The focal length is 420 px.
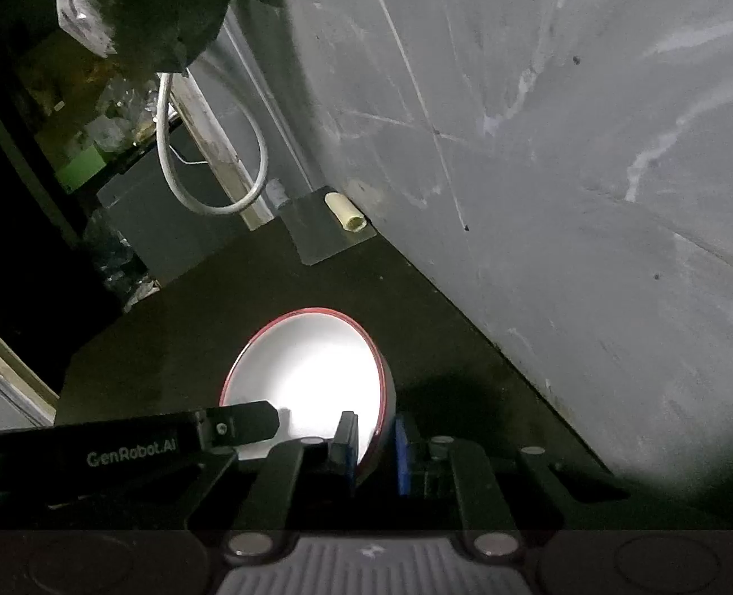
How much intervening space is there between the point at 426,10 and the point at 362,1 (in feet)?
0.186

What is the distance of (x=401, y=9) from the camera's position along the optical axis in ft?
0.479

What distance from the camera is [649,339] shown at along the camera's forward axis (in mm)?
119

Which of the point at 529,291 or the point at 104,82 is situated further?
the point at 104,82

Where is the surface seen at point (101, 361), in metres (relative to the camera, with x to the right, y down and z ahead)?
(-0.357, 0.081, 0.481)

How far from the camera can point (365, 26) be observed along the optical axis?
185 millimetres

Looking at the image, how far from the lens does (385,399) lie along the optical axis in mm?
146

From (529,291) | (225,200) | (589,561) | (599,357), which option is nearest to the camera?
(589,561)

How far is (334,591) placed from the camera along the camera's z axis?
44 millimetres

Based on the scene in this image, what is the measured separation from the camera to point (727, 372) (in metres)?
0.086

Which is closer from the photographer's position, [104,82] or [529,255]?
[529,255]

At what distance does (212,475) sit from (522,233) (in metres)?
0.150

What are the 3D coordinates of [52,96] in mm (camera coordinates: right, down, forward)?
(-1467, -962, 1381)

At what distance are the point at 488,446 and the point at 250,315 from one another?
0.276m

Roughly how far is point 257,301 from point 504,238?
297 mm

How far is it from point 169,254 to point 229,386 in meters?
1.114

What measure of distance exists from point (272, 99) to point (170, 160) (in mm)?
188

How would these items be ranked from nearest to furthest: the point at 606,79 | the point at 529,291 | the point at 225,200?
1. the point at 606,79
2. the point at 529,291
3. the point at 225,200

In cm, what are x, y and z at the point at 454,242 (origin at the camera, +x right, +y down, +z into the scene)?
(5.4, -3.4, 25.4)

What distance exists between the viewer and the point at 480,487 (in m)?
0.074

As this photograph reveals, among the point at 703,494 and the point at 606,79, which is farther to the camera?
the point at 703,494

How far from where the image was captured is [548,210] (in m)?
0.142

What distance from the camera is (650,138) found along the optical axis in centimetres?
8.0
